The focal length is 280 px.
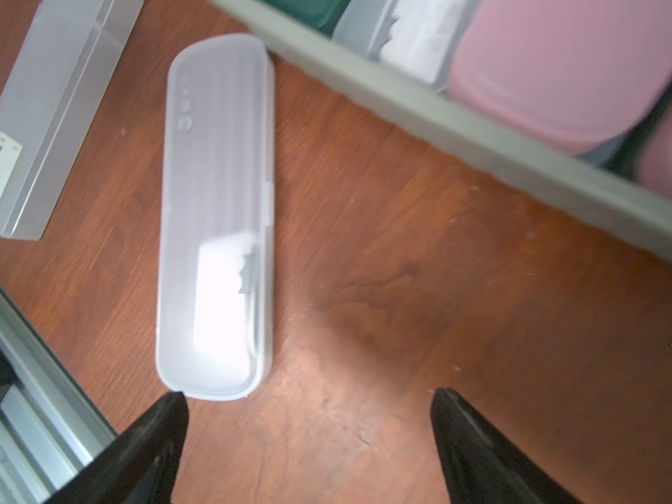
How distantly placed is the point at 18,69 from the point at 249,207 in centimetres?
22.2

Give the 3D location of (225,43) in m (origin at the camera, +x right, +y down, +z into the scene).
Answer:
(-0.077, -0.136, 0.191)

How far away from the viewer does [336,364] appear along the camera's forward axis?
166 millimetres

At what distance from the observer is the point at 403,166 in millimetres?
167

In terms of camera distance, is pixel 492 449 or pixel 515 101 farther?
pixel 515 101

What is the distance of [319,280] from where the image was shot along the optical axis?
0.564ft

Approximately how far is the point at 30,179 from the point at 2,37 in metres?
0.16

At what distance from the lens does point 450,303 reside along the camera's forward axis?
15.9 centimetres

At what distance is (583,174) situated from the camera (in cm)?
9.7

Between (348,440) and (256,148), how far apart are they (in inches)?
6.91

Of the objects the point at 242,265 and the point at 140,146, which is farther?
the point at 140,146

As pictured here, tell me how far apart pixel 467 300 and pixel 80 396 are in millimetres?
279

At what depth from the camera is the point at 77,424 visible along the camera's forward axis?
199 millimetres

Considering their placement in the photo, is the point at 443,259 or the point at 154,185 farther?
the point at 154,185

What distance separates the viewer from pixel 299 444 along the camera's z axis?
16.6 cm

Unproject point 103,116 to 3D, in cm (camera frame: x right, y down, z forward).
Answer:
(-18.7, -10.2, 21.3)

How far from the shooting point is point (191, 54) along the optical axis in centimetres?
19.7
